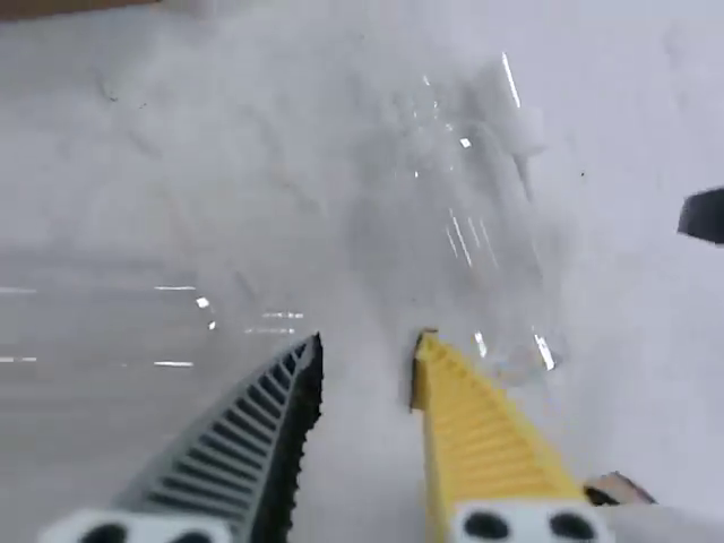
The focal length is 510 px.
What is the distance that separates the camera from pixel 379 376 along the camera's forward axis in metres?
0.18

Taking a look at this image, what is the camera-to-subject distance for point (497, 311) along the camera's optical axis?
0.20m

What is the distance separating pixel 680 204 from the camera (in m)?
0.23

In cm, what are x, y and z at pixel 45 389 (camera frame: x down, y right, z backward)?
(3.5, -9.7, -15.6)

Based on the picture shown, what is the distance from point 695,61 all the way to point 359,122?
0.17 metres

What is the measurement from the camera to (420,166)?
7.75 inches

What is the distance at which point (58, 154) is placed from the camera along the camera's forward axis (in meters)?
0.16

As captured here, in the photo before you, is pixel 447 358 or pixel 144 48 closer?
pixel 447 358

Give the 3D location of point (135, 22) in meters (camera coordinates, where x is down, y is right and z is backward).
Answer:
(-0.085, -0.078, -0.173)

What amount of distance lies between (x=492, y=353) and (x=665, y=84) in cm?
15.3

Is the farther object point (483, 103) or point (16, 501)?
point (483, 103)

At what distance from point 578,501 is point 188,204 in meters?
0.14

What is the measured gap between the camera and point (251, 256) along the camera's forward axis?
176mm

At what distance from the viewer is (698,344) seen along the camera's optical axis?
0.736 ft

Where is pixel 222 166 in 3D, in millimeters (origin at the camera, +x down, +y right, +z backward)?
(-37, -49, -177)

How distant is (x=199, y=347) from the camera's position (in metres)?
0.17

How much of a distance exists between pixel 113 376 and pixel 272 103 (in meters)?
0.11

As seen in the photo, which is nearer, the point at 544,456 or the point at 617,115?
the point at 544,456

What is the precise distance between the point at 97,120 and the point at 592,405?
210 millimetres

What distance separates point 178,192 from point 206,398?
0.227 feet

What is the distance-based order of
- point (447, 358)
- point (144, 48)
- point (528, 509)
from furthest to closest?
point (144, 48), point (447, 358), point (528, 509)

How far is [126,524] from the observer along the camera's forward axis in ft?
0.24

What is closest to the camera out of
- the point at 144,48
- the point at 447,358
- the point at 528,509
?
the point at 528,509
